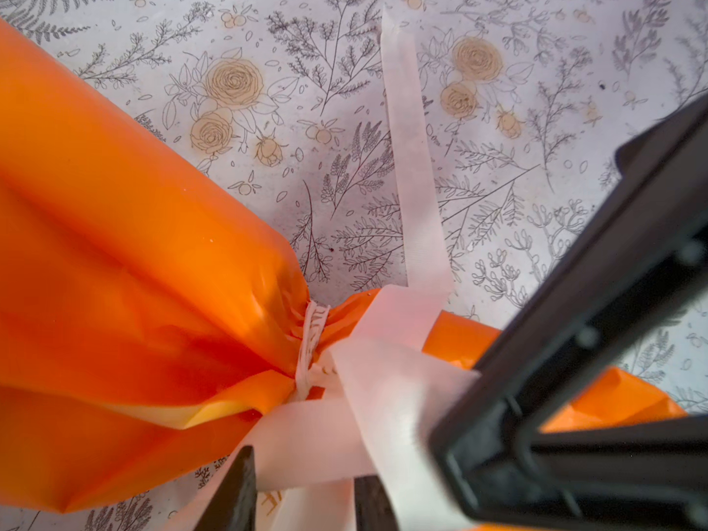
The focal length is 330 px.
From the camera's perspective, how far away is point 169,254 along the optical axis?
0.111 metres

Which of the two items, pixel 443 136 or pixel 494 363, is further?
pixel 443 136

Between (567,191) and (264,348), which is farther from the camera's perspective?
(567,191)

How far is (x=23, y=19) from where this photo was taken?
0.200m

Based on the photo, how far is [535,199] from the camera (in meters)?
0.244

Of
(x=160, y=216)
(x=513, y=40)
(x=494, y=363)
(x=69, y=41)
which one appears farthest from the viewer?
(x=513, y=40)

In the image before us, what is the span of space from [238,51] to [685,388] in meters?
0.352

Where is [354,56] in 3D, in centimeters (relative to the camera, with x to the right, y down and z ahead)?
(-0.2, -14.3, 24.7)

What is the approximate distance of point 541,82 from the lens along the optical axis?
0.275 m

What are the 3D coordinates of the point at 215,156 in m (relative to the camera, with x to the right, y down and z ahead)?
(-0.091, -0.066, 0.203)

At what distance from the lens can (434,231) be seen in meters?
0.221

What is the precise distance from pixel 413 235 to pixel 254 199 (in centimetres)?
10.3

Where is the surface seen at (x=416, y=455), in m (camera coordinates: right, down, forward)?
(0.011, 0.033, 0.063)

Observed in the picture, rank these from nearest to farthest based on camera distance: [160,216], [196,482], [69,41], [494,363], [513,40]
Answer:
[494,363], [160,216], [196,482], [69,41], [513,40]

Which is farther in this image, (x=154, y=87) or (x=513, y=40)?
(x=513, y=40)

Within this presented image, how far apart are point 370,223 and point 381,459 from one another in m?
0.162

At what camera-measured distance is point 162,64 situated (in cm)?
21.3

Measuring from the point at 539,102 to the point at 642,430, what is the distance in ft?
0.854

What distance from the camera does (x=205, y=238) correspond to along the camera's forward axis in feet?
0.386

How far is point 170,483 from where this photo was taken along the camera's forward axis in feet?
0.494

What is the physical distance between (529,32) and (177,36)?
0.887ft

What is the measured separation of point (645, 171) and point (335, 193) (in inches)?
6.34

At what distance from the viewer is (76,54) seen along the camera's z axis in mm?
201
